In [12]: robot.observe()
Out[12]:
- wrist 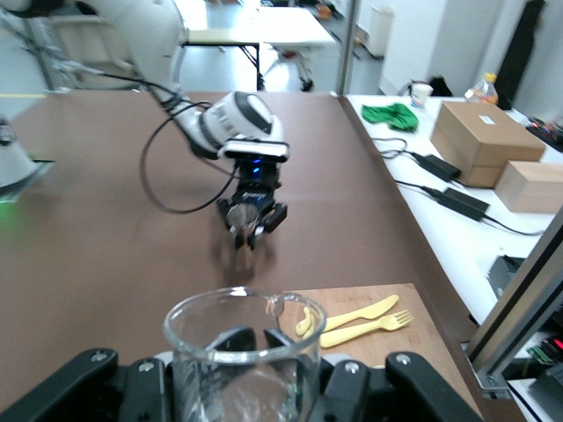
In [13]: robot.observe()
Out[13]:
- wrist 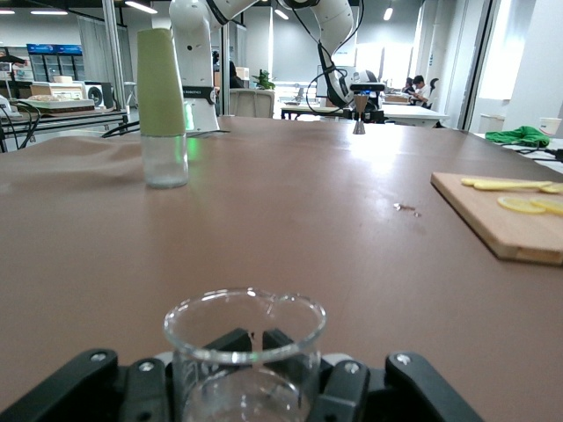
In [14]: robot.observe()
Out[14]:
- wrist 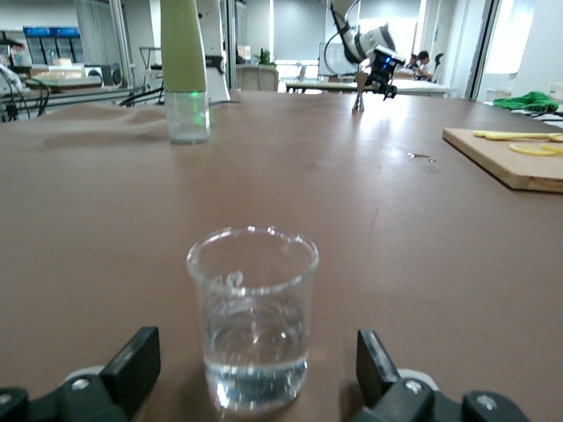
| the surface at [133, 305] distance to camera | 18.9 centimeters |
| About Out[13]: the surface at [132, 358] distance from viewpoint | 21.2 centimeters |
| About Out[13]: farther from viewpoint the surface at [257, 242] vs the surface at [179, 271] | the surface at [257, 242] |
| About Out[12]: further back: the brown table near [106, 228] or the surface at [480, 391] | the brown table near [106, 228] |
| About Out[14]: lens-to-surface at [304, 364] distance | 15.1 centimeters |
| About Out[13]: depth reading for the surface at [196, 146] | 90.6 centimeters |
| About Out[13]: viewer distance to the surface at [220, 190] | 55.0 centimeters |
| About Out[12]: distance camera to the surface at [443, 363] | 49.2 centimeters |
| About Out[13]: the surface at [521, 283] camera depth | 31.4 centimeters |
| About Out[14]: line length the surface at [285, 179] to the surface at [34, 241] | 25.0 centimeters |
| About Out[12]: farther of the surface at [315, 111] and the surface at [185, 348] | the surface at [315, 111] |
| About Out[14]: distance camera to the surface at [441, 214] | 31.6 centimeters |
